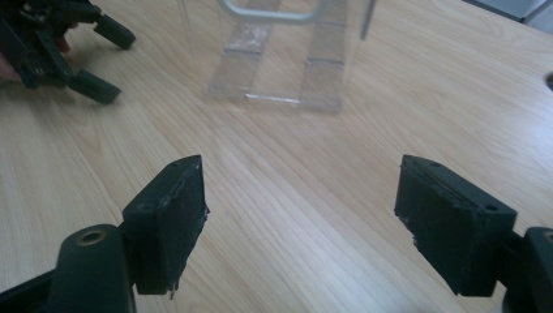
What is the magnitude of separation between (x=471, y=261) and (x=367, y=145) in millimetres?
199

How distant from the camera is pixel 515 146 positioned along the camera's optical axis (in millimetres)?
256

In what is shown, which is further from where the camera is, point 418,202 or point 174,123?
point 174,123

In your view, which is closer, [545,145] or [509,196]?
[509,196]

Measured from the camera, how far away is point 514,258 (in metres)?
0.063

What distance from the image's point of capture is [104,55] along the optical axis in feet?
1.143

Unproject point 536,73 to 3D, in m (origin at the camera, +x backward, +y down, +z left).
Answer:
(-0.313, -0.091, -0.289)

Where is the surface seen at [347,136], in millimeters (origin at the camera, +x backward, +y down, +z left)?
(-266, -19, -67)

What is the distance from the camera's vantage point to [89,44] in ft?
1.184

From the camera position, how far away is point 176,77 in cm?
32.0

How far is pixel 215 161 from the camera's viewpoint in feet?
0.830

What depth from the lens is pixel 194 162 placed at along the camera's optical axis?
0.299 ft

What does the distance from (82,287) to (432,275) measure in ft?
0.695

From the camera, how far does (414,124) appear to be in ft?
0.896

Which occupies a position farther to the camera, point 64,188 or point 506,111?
point 506,111

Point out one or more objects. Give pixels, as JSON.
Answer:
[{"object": "clear plastic organizer", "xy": [287, 59]}]

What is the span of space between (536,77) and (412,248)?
0.262 meters

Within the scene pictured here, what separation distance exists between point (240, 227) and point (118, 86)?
221 millimetres
